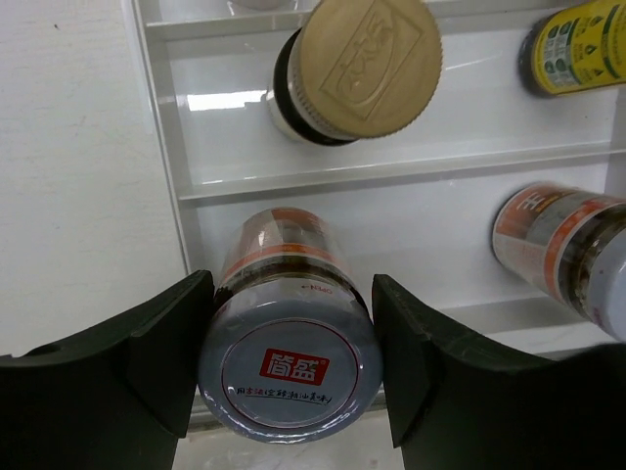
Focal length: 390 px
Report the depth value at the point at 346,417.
about 4.7 inches
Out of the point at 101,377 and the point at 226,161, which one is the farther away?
the point at 226,161
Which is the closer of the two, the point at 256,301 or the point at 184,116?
the point at 256,301
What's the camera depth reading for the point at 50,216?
about 9.1 inches
